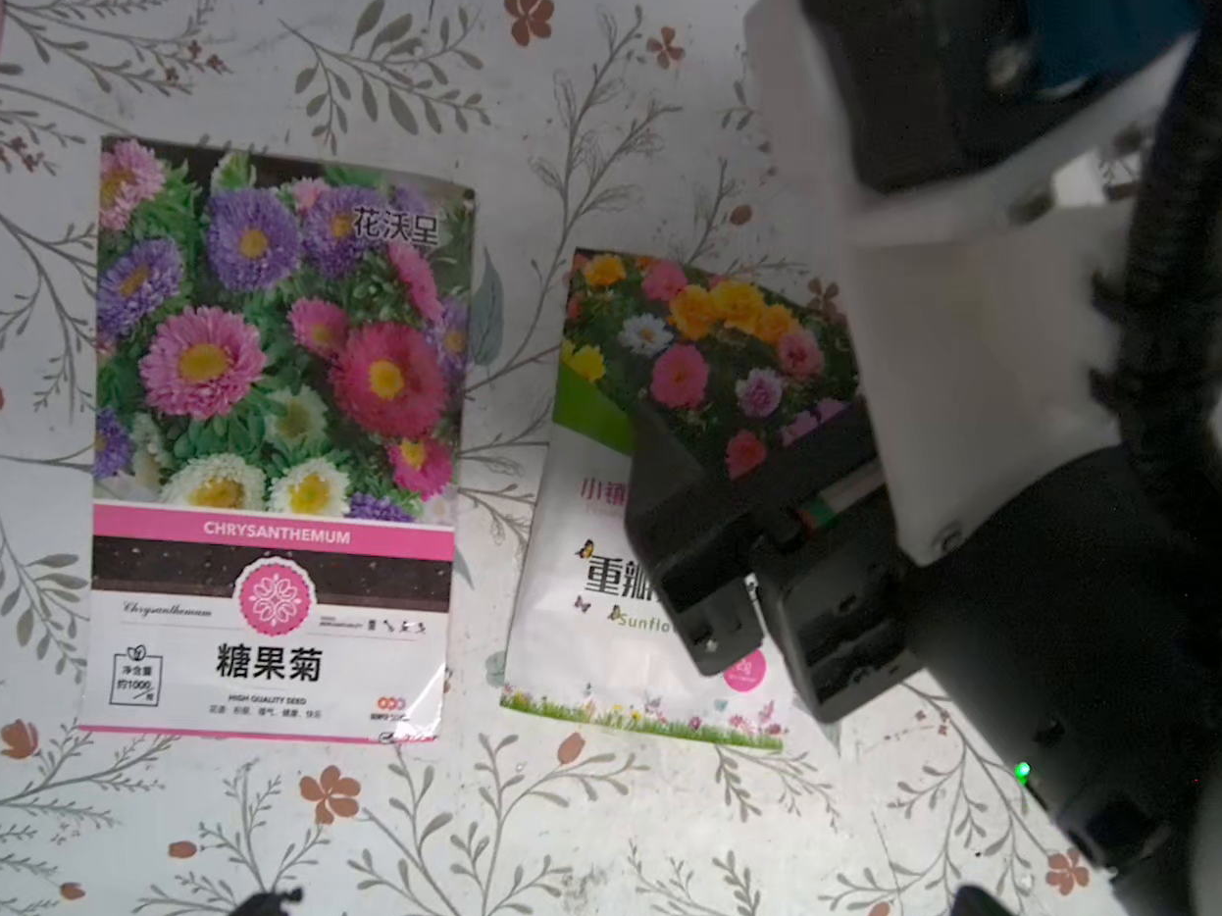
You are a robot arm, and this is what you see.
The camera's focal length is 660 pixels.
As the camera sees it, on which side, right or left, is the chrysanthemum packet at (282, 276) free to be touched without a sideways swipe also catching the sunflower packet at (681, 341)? left
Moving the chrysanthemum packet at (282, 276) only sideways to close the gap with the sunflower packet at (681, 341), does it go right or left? right
